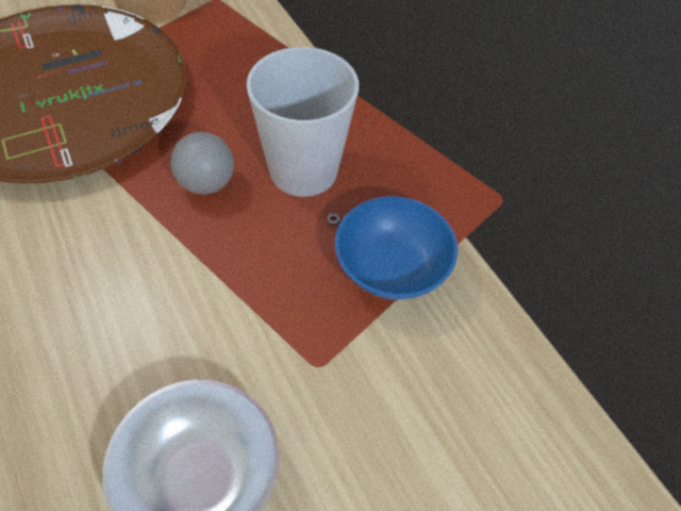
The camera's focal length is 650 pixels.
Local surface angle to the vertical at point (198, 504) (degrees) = 90
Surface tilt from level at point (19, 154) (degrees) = 0
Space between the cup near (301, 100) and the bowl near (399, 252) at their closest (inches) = 2
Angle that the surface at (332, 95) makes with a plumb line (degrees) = 8
